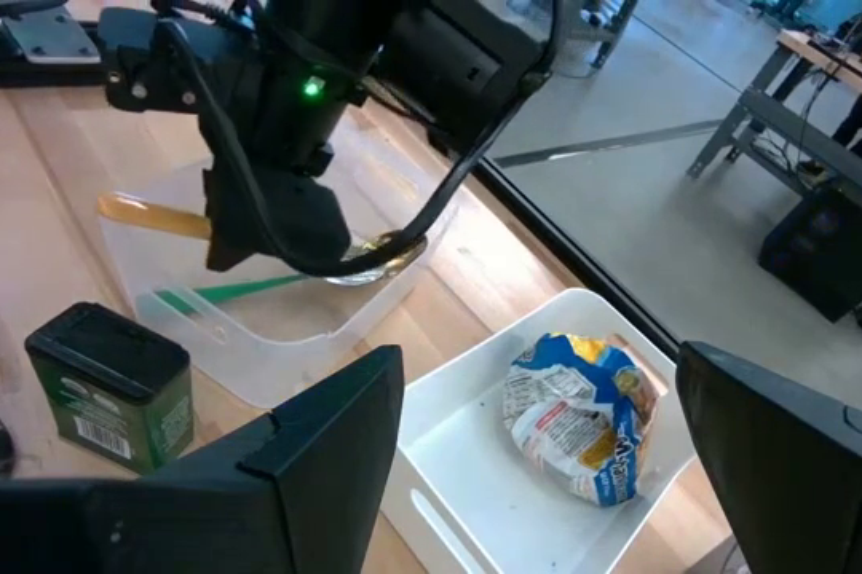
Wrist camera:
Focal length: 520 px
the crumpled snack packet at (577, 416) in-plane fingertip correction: Right 1 in, down 5 in
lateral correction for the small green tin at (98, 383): Left
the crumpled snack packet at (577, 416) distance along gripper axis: 7 in
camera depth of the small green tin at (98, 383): 9 in
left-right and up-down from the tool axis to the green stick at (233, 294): Left 8 in, down 3 in
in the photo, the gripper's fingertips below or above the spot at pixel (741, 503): Above
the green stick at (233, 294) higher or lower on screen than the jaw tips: Higher
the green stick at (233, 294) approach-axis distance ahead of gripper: 10 in
